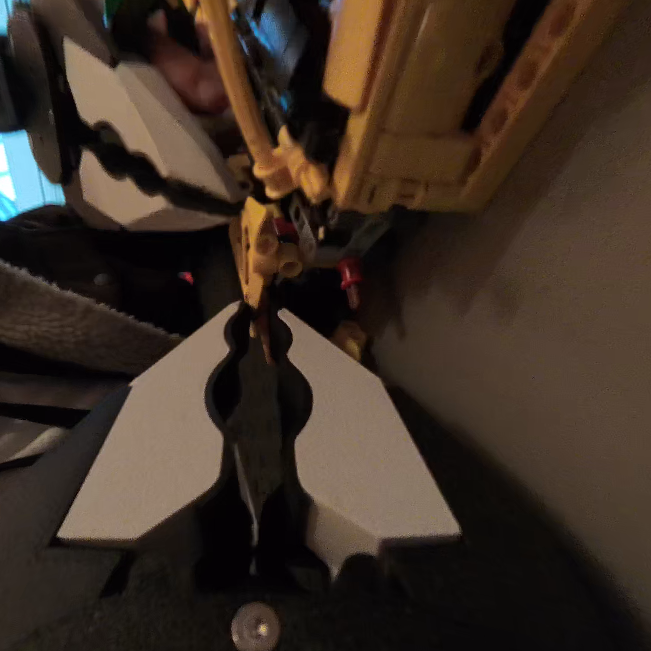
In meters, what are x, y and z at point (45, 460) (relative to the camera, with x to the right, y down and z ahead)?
(-0.053, 0.026, 0.067)

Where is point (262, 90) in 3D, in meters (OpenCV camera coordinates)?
(-0.017, -0.056, 0.101)

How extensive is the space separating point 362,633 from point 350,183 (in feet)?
0.244

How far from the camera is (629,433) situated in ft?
0.244

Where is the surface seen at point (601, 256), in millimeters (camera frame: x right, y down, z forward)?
(45, -11, 78)

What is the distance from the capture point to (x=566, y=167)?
0.275 ft

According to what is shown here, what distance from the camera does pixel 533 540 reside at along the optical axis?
0.220 ft

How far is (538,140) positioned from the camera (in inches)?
3.50

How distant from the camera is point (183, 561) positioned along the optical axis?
0.065m

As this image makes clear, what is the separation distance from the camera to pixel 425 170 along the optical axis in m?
0.086

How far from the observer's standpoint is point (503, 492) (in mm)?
75

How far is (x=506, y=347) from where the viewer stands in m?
0.096

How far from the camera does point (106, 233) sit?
34.6 cm
